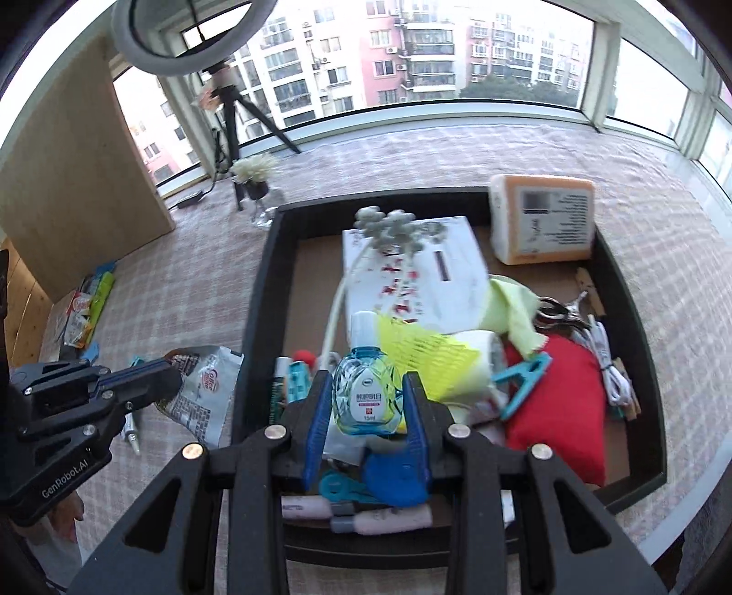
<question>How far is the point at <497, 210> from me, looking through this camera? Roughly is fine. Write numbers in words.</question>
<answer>Twenty-three centimetres</answer>
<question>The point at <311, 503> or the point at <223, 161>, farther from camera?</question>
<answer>The point at <223, 161></answer>
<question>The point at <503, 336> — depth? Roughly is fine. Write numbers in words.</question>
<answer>Nineteen centimetres</answer>
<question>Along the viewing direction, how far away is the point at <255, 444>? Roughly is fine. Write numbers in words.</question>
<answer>Seven centimetres</answer>
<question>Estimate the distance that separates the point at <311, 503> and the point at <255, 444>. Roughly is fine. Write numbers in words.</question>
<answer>Fourteen centimetres</answer>
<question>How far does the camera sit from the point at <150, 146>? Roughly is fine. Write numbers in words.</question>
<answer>Thirty-eight centimetres</answer>
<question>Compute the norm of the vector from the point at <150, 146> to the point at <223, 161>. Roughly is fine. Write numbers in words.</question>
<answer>Twenty-four centimetres</answer>
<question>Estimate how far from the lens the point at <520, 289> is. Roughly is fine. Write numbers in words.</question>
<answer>Twenty centimetres</answer>
